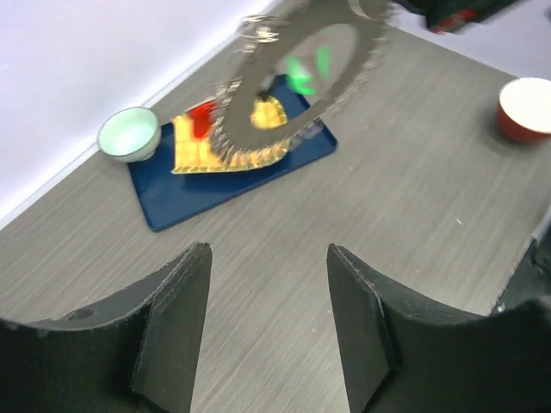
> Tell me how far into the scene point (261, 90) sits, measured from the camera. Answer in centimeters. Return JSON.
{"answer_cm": 19.0}
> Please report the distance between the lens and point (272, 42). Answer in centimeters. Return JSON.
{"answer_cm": 16.1}
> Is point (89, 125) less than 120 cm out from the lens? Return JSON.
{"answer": true}
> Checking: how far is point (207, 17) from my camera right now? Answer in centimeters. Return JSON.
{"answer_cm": 71.9}
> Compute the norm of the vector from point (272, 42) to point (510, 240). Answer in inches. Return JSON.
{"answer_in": 20.2}
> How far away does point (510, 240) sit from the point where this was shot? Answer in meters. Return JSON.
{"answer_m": 0.507}
